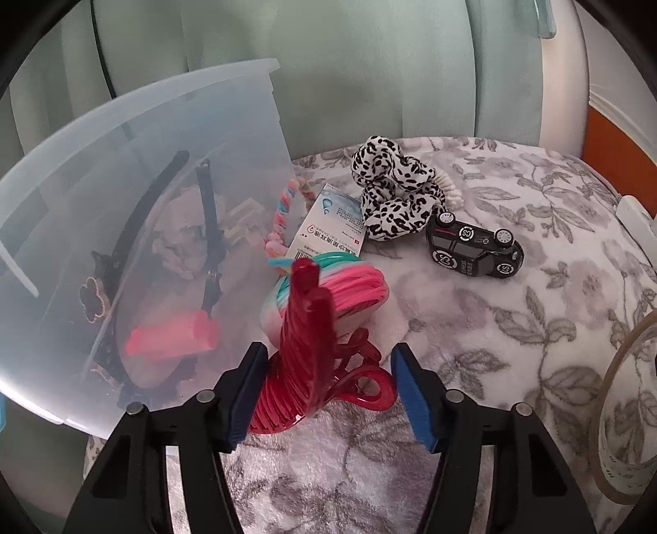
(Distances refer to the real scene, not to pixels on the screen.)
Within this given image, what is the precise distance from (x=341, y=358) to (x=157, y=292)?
0.284 ft

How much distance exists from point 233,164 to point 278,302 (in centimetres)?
9.2

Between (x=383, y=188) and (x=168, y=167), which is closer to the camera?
(x=168, y=167)

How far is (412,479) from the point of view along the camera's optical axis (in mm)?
90

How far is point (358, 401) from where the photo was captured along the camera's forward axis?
0.378 feet

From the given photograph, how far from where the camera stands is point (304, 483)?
101 mm

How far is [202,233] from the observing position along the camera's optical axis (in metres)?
0.117

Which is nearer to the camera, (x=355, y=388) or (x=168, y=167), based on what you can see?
(x=168, y=167)

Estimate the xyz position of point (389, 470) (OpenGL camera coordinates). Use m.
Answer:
(0.030, -0.092, -0.096)

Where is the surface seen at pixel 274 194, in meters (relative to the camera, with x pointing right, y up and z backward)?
(-0.042, 0.069, -0.188)

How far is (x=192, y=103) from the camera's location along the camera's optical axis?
8.3 centimetres

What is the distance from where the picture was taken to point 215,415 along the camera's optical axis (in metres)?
0.069

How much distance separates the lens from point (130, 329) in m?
0.075

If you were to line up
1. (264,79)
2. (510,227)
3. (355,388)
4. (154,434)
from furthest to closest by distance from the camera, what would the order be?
(510,227) → (264,79) → (355,388) → (154,434)

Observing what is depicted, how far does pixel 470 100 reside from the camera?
0.745 feet

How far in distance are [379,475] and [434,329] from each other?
8.9 cm

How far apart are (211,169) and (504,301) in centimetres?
19.3
